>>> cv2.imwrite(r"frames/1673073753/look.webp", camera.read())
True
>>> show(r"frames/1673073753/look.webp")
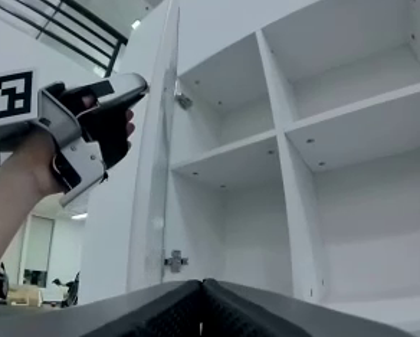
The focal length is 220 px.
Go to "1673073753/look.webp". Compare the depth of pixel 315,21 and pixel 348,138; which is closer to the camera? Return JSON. {"estimate": "pixel 348,138"}
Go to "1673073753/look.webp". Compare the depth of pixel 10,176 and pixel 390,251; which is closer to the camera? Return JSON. {"estimate": "pixel 10,176"}
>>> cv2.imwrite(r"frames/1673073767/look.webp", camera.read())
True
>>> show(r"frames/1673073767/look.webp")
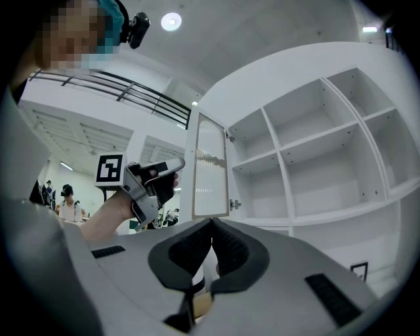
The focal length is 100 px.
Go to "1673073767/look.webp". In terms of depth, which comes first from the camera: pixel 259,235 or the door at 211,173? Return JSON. {"estimate": "pixel 259,235"}
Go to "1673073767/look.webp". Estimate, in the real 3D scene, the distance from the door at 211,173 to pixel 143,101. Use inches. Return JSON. {"estimate_in": 104.8}
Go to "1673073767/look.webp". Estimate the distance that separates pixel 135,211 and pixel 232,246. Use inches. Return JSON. {"estimate_in": 7.4}
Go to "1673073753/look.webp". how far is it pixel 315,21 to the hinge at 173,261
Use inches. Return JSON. {"estimate_in": 27.3}
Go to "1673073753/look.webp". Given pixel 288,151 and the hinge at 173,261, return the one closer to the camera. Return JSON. {"estimate": "pixel 288,151"}
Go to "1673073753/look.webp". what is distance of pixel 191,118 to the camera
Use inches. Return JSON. {"estimate_in": 26.3}
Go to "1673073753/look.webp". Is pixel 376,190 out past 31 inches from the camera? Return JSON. {"estimate": false}
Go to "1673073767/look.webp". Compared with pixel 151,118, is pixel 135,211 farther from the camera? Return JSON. {"estimate": false}
